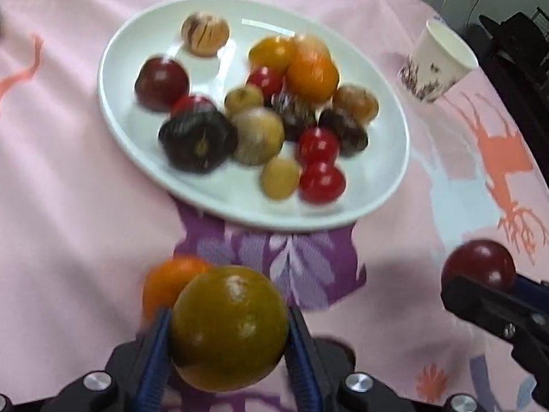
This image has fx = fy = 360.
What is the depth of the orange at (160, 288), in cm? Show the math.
True size ≈ 3.9 cm
Edges: (141, 307), (194, 256)
Apparent size = √((194 - 141)² + (307 - 256)²) = 74 px
Depth = focal length × true size / apparent size = 360 × 3.9 / 74 = 19.0 cm
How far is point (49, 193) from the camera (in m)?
0.212
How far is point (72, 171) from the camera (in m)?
0.222
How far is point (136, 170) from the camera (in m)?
0.234
